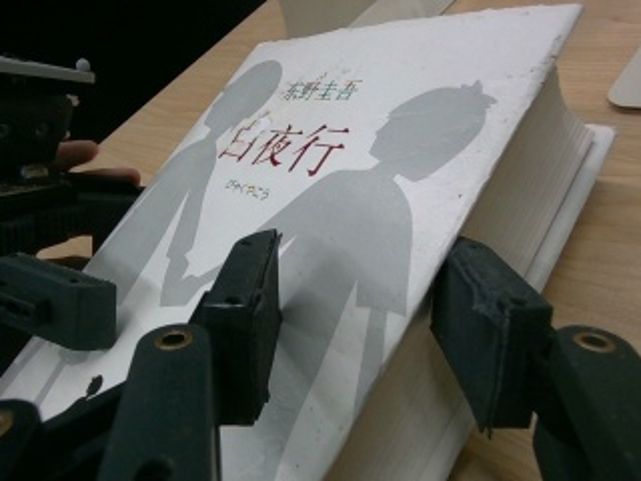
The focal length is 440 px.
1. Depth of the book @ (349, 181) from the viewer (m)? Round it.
0.11 metres.
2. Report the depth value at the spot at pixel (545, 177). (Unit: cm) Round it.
11 centimetres.
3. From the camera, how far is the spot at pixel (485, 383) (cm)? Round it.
7 centimetres.
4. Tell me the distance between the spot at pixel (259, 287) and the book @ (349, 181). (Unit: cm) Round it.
5 centimetres.
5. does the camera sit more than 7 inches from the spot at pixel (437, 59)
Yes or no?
No.
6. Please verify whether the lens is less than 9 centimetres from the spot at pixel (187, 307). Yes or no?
No.
